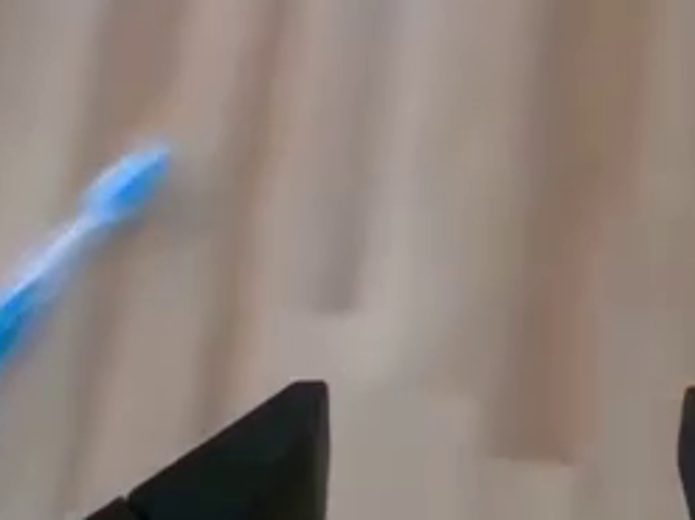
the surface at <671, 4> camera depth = 420 mm.
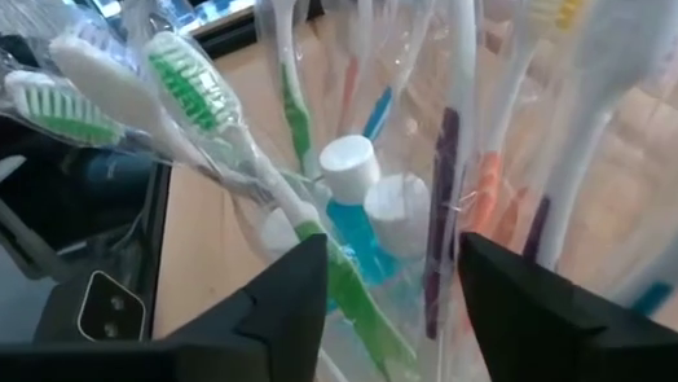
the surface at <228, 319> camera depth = 64 mm.
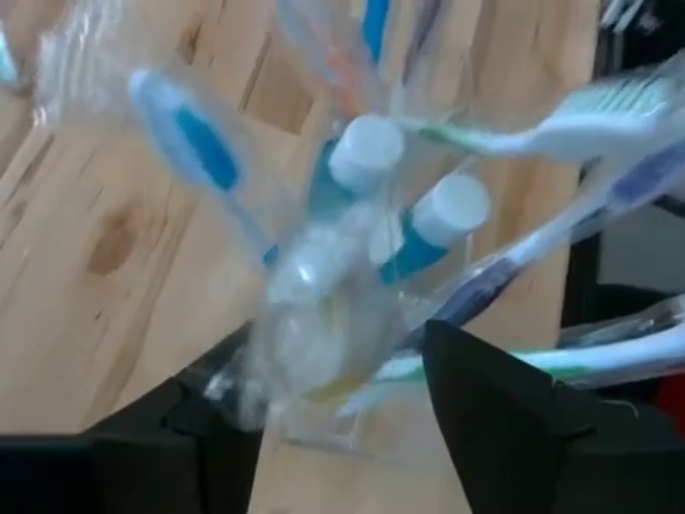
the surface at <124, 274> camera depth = 221 mm.
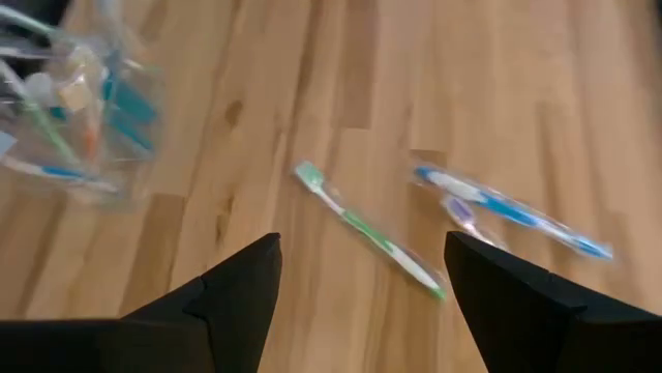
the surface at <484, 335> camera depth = 84 mm.
